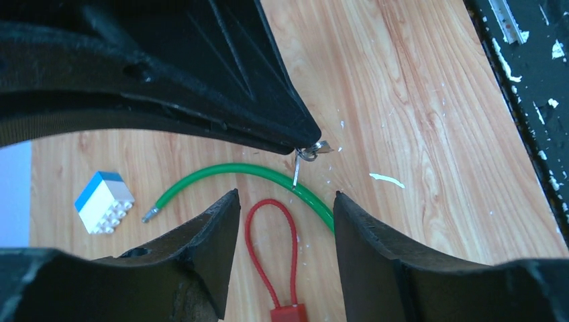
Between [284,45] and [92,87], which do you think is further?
[284,45]

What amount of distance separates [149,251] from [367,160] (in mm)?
236

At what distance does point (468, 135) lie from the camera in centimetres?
24.9

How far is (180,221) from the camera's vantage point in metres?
0.365

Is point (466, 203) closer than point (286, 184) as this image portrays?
Yes

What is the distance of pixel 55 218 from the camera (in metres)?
0.473

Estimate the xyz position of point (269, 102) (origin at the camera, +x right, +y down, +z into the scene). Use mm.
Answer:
(-8, -25, 121)

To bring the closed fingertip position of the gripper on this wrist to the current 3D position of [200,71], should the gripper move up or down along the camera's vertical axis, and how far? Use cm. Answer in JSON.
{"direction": "up", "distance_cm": 5.0}

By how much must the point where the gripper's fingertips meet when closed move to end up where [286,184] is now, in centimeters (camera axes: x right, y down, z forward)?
(-0.2, 0.5, 15.4)

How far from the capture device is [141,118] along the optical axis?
10.9 centimetres

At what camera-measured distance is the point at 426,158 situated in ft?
0.853

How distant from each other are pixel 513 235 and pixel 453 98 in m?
0.123

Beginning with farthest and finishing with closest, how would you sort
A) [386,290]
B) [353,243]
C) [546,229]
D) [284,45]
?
[284,45] → [546,229] → [353,243] → [386,290]

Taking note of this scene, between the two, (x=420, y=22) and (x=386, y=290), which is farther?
(x=420, y=22)

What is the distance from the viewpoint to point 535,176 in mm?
226

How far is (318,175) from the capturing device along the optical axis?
0.299 m

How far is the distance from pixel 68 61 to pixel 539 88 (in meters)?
0.308

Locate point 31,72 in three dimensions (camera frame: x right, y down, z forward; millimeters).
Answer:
(-64, -22, 71)

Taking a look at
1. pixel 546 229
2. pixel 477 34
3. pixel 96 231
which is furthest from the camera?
pixel 96 231

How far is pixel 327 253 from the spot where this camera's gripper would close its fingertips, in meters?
0.157

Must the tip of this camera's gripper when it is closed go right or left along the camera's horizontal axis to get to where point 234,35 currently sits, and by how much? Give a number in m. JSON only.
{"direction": "left", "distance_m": 0.021}

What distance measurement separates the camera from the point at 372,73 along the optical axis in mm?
292

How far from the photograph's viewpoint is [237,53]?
0.378 ft

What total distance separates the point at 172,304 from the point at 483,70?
29.4 centimetres

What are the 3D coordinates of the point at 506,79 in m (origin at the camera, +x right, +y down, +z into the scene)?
(0.186, -0.072, 0.245)

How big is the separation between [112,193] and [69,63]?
36.4 cm

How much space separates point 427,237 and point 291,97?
0.636 ft
